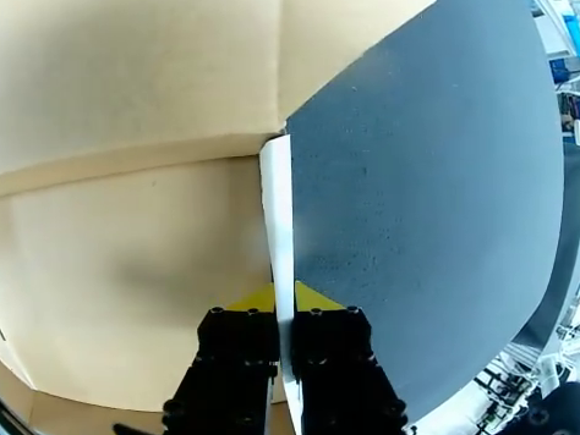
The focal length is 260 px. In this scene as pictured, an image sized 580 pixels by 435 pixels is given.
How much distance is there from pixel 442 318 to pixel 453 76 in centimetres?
16.8

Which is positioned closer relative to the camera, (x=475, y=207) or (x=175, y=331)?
(x=175, y=331)

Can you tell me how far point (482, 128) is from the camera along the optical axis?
0.456 ft

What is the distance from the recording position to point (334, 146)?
0.356ft

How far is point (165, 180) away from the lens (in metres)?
0.100

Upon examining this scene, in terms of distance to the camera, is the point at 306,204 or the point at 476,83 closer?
the point at 306,204

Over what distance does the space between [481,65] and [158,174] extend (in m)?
0.232

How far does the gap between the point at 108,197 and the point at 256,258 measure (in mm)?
76

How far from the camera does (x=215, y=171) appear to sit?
102 millimetres

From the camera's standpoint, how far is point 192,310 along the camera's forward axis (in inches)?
4.45

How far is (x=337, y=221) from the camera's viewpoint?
0.378ft

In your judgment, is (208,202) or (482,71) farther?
(482,71)

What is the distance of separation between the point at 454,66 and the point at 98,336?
0.283 metres

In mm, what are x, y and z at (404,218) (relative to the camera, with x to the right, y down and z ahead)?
(60, 1, 126)

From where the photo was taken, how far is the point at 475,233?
151mm

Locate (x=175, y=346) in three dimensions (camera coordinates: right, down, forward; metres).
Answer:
(-0.060, 0.070, 0.115)

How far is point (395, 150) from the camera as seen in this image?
4.65 inches

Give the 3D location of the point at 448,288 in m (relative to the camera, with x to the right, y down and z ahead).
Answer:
(0.109, 0.052, 0.150)

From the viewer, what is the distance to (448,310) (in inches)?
6.14

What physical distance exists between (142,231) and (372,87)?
0.128 metres

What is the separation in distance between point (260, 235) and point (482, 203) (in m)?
0.158
